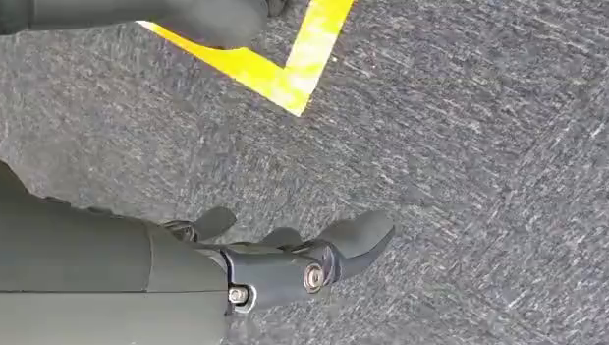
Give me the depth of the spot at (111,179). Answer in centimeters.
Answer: It's roughly 96.6 cm from the lens.
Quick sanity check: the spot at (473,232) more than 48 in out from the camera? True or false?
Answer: False.
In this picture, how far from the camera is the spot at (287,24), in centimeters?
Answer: Around 65.7 cm.
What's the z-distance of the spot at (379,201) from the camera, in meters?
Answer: The spot at (379,201) sits about 0.702 m away.
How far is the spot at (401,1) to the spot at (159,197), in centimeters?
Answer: That's roughly 62.8 cm.
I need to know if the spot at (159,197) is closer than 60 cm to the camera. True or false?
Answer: False.
